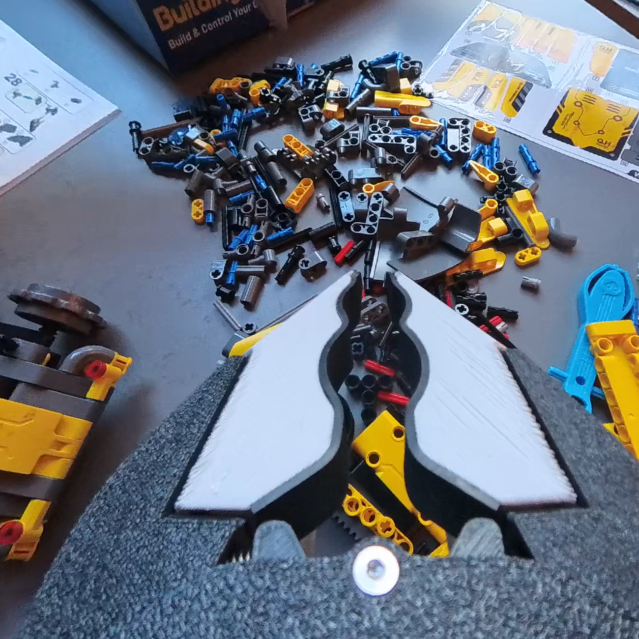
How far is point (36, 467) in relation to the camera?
178 mm

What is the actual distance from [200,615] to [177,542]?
0.046 feet

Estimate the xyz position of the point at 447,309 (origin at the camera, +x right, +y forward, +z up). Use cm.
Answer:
(3.8, 10.8, 0.3)

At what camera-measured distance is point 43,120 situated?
12.36 inches

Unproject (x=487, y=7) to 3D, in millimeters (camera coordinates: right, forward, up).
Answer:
(142, 306, 258)

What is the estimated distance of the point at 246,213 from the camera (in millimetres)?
245

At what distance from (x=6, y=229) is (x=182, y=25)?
174 mm

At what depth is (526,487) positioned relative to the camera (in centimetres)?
6.1

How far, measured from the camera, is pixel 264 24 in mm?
318

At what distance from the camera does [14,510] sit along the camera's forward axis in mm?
176

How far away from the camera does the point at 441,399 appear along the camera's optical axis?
0.263 feet

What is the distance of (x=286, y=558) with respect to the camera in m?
0.06

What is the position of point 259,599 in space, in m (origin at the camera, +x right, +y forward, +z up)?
(-0.006, 0.051, -0.035)

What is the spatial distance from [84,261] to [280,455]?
23.1cm

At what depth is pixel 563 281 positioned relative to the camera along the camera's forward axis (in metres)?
0.20
